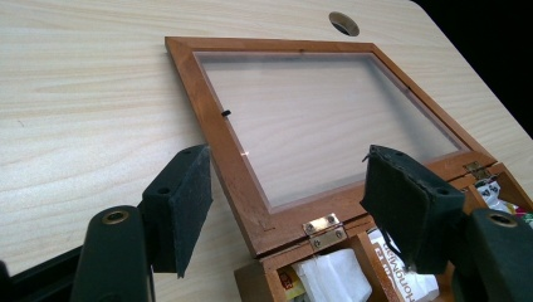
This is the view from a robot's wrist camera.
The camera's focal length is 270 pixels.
What translation vector, in meters, points from the camera to the hinge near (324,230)? Axes: x forward, y left, z up.
0.154, -0.033, -0.045
Output the position of the lid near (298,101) relative to the camera: x, y, z in meters, axes x forward, y left, z up.
0.271, -0.032, 0.049
